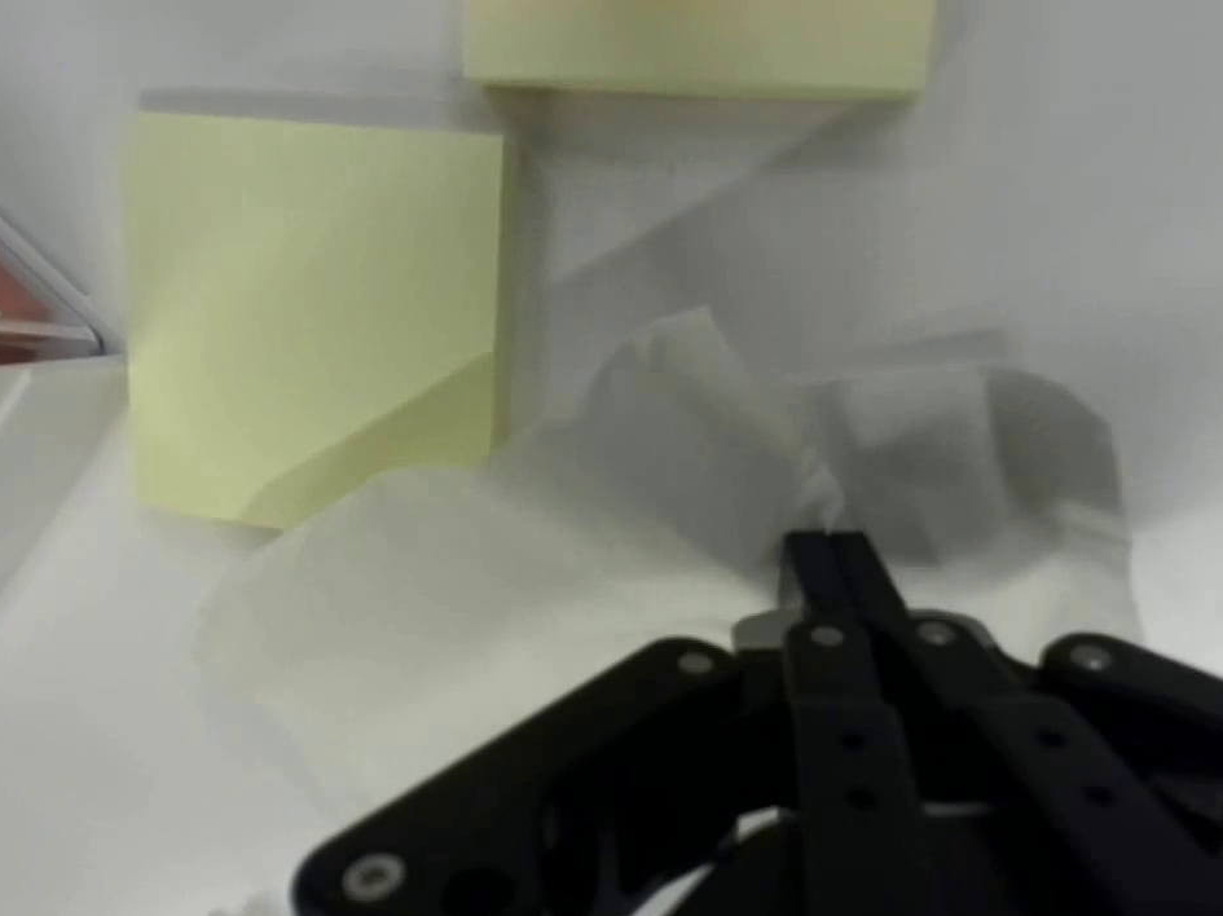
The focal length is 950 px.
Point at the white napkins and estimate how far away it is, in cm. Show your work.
Location: (449, 620)
Opposite edges: (197, 640), (1109, 431)
Apparent span = √((1109 − 197)² + (640 − 431)²) = 936 px
Physical span ≈ 18.2 cm
Depth = focal length × physical span ÷ apparent span = 950 × 18.2 ÷ 936 = 18.5 cm
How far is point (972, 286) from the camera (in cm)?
16.0
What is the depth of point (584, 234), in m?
0.172
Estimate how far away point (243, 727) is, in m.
0.212
